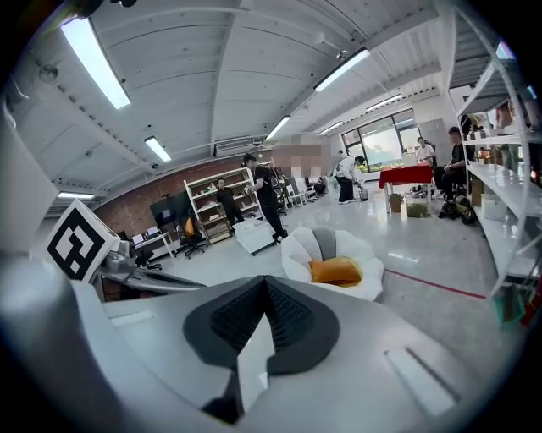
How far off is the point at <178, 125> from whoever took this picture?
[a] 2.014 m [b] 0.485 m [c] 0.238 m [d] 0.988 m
[a] 2.014 m

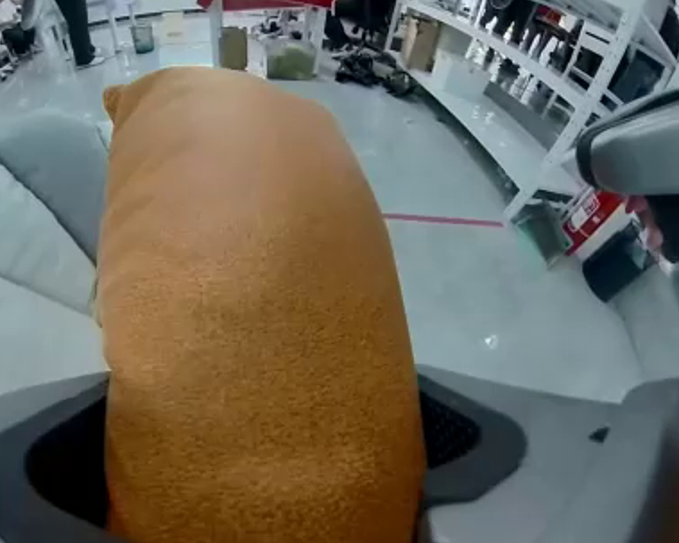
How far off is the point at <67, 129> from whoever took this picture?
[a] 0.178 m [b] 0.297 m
[b] 0.297 m

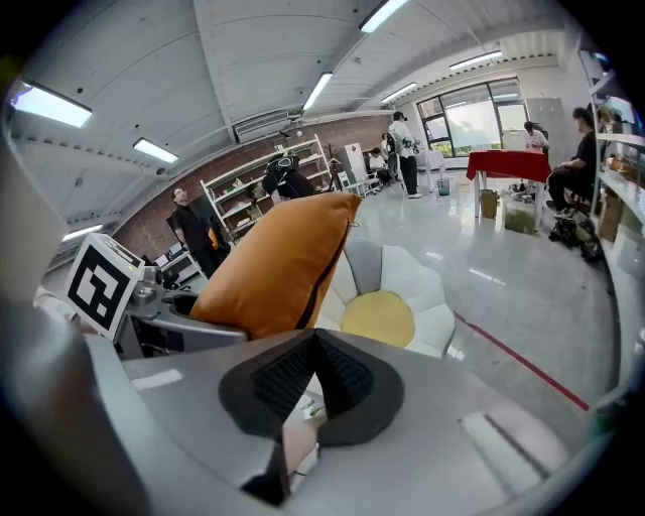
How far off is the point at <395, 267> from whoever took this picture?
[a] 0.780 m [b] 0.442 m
[a] 0.780 m

